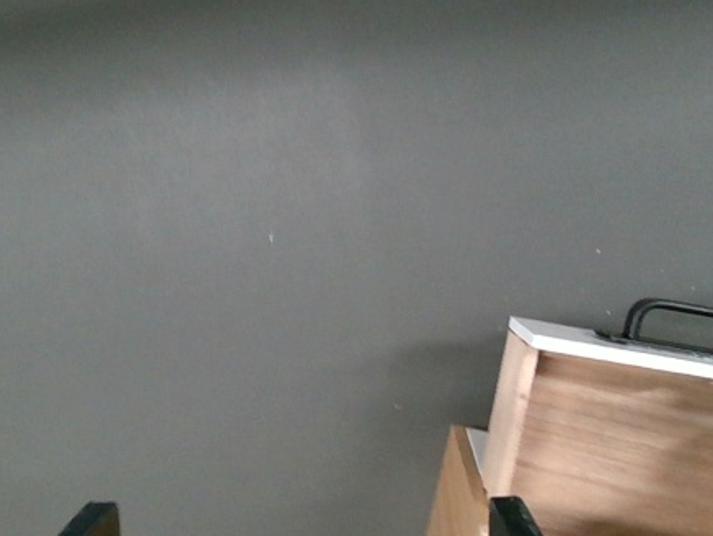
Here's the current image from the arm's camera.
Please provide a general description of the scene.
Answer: The view shows a mostly empty, plain grey surface with a few small pale specks on it. In the lower right corner there is part of a wooden unit with a white-edged, open compartment and a black fitting attached to it. The dark tips of a gripper are visible along the bottom edge.
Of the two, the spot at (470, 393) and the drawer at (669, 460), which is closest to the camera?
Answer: drawer at (669, 460)
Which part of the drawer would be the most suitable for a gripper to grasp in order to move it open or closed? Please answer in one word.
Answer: Handle
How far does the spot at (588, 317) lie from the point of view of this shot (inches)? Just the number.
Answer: 23.1
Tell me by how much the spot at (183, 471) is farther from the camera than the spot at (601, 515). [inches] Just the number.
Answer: 5.4
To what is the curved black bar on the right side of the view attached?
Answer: The white front panel of the drawer
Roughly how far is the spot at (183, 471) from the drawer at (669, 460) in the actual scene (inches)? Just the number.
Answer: 17.5
